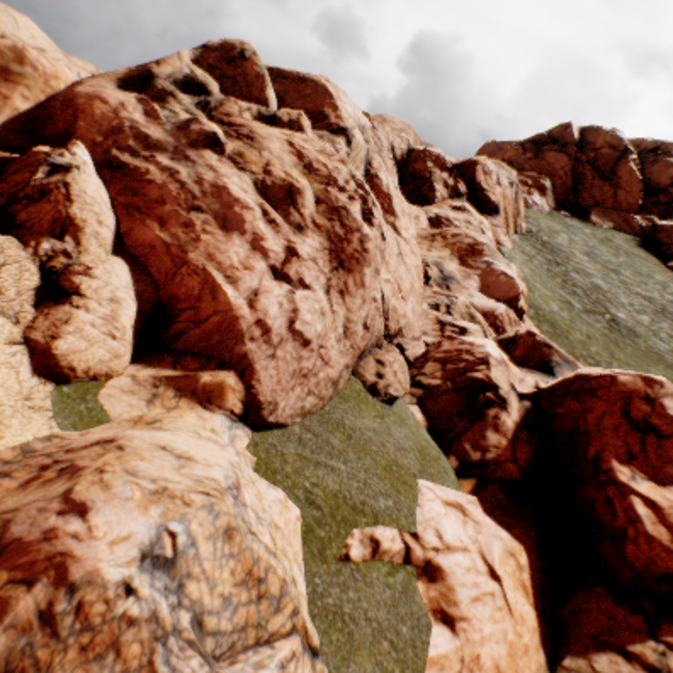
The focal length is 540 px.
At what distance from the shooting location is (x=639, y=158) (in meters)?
67.9

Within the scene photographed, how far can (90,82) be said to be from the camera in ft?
40.8

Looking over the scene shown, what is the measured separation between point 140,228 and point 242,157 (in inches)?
121

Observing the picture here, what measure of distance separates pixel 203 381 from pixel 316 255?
3.85m

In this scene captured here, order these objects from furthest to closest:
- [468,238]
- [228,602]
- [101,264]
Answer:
[468,238]
[101,264]
[228,602]

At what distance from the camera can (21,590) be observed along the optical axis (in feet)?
15.2

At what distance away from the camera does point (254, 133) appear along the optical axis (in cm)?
1339

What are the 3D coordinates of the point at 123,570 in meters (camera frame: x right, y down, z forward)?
(-1.75, 1.90, 4.83)

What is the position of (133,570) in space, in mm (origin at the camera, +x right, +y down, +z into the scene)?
(-1680, 1911, 4866)

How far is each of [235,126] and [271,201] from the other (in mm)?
2884

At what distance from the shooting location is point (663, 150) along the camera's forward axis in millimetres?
67770

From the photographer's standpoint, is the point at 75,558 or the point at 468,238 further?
the point at 468,238

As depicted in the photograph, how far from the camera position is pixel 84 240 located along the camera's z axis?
33.3 feet

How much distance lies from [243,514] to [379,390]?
7.13m

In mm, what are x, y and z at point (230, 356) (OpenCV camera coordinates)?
(-1945, 301, 10268)

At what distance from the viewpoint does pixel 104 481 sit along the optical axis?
5.79 meters

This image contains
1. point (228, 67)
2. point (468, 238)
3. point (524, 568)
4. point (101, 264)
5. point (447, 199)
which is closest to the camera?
point (101, 264)

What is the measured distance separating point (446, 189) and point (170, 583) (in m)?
36.9

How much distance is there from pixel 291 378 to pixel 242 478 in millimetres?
3896

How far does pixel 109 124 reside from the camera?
465 inches

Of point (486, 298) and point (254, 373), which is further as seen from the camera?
point (486, 298)

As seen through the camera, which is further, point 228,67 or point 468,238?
point 468,238

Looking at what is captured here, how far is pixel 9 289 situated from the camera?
900 centimetres
